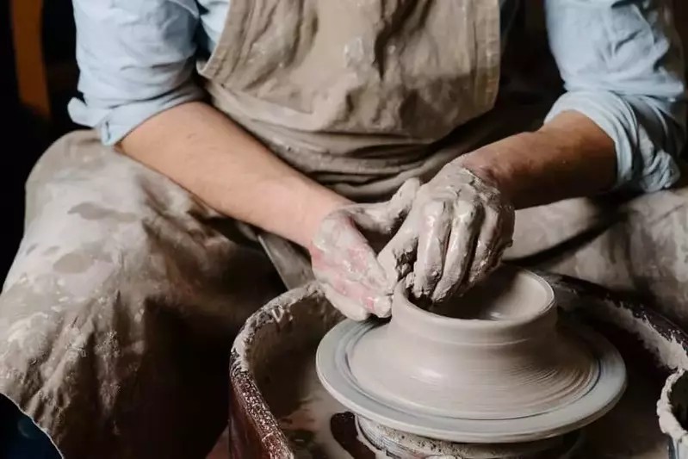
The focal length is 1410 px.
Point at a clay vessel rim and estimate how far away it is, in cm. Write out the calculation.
Pixel: (474, 323)
Opposite edges: (392, 314), (554, 306)
Apparent size = sqrt((554 - 392)^2 + (314 - 306)^2) = 162 px
Actual size ≈ 15.5 cm
Depth = focal length * actual size / apparent size = 1410 * 15.5 / 162 = 134.9 cm
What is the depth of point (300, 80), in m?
1.660
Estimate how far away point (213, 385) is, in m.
1.675
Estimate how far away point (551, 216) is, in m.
1.708
